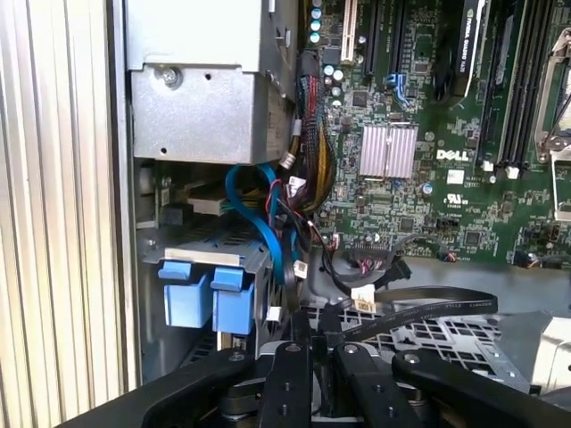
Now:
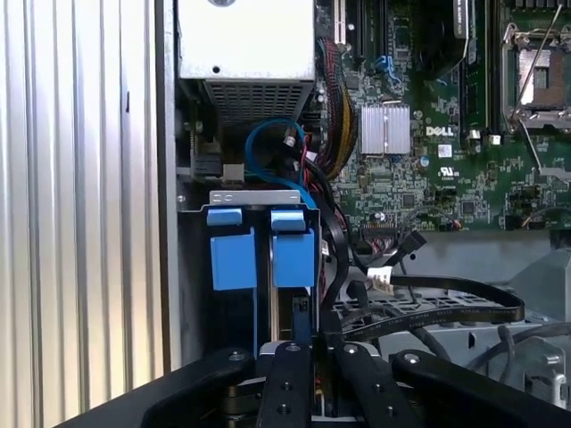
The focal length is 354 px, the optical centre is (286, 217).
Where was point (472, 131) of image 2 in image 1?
[485, 162]
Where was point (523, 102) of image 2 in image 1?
[562, 127]
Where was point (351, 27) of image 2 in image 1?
[362, 40]
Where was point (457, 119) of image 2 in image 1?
[475, 143]
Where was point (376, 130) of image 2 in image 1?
[378, 152]
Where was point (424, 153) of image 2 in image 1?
[430, 178]
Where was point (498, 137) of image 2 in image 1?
[516, 170]
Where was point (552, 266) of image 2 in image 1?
[532, 326]
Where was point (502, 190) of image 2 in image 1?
[517, 223]
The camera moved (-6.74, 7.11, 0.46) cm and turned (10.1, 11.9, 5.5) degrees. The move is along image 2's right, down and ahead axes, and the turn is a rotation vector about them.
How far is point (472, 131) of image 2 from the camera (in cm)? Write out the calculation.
In image 1: (485, 162)
Lens distortion: small
With the camera's turn undone = (485, 162) rotated by (-10.1, -11.9, -5.5) degrees = (393, 213)
Shift in y = 213 - 131 = 82 px
Pixels from centre = 213 - 217 = -4 px
Depth = (focal length * move down - pixels from centre * move ahead) / shift = (354 * 7.11 - (-4) * 0.46) / 82 = (2516.94 - (-1.84)) / 82 = 2518.78 / 82 = 30.7 cm
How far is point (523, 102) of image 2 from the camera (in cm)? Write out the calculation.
In image 1: (562, 127)
Lens distortion: small
With the camera's turn undone = (562, 127) rotated by (-10.1, -11.9, -5.5) degrees = (448, 179)
Shift in y = 179 - 102 = 77 px
Pixels from centre = 179 - 217 = -38 px
Depth = (focal length * move down - pixels from centre * move ahead) / shift = (354 * 7.11 - (-38) * 0.46) / 77 = (2516.94 - (-17.48)) / 77 = 2534.42 / 77 = 32.9 cm
